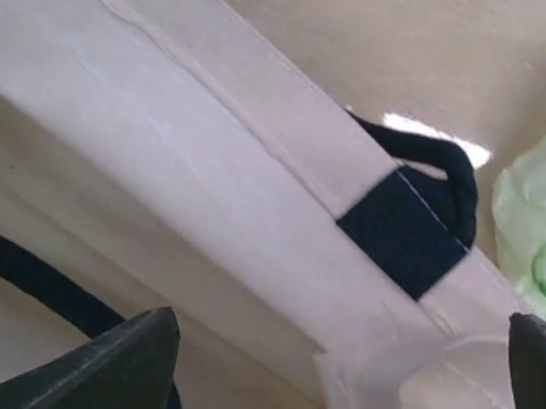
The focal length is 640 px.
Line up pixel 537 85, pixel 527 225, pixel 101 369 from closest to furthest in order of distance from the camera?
pixel 101 369
pixel 527 225
pixel 537 85

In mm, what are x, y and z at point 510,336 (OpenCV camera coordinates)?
(54, 30, 139)

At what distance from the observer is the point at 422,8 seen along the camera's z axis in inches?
15.72

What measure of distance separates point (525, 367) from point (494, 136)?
299 mm

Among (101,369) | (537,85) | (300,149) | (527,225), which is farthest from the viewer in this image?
(537,85)

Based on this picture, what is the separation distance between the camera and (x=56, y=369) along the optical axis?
11.0cm

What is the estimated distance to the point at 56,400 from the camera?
0.097 meters

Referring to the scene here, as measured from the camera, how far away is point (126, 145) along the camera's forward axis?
21.3 cm

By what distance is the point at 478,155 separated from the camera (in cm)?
39.8

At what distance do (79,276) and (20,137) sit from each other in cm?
8.9

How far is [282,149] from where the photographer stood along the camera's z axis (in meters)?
0.202

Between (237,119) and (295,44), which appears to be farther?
(295,44)

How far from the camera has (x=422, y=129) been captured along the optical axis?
39.9 centimetres

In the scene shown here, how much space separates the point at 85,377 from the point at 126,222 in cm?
30.2

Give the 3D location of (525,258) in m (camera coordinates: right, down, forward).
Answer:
(0.142, 0.030, 0.341)

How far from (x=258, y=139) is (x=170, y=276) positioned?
218mm

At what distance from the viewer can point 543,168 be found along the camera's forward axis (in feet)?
1.127

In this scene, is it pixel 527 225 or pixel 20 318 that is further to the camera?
pixel 20 318

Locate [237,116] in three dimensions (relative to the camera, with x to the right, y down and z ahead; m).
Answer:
(-0.011, -0.027, 0.203)

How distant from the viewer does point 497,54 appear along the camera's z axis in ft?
1.303

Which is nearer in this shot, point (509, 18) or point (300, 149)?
point (300, 149)

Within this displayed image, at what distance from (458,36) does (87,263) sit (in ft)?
0.895

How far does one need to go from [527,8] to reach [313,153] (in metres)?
0.273
